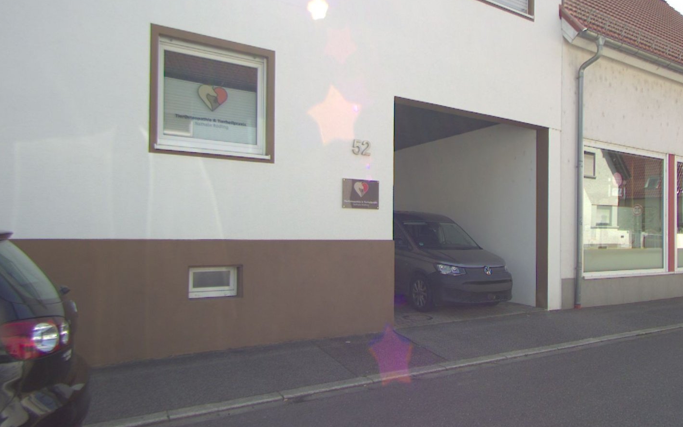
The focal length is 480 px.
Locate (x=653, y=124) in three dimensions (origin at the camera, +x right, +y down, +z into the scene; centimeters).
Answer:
(736, -202, 1069)

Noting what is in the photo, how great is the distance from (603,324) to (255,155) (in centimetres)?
611

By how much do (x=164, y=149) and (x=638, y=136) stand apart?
32.9 ft

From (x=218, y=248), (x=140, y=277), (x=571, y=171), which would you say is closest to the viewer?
(x=140, y=277)

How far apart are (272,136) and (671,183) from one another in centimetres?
1021

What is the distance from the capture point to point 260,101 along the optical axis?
20.8ft

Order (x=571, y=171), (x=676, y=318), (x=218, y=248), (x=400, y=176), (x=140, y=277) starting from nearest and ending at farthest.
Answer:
(x=140, y=277) < (x=218, y=248) < (x=676, y=318) < (x=571, y=171) < (x=400, y=176)

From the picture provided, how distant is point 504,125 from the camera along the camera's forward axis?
979 centimetres

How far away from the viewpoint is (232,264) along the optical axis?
20.2 ft

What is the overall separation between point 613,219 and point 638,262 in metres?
1.13

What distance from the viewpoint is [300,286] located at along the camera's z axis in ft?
20.8

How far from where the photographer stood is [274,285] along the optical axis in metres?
6.19

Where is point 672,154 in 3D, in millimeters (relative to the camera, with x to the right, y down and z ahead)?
(8165, -1410, 11127)

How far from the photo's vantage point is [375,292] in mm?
6890

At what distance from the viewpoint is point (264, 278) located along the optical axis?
614 centimetres

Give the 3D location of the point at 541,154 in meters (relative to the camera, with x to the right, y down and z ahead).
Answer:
(3.86, -1.10, 8.90)

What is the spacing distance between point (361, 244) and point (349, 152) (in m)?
1.28

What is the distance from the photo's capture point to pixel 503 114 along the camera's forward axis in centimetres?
835

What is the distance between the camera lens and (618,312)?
8480mm

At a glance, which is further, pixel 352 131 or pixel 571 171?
pixel 571 171

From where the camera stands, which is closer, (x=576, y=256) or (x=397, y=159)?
(x=576, y=256)

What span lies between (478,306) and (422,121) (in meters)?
4.16
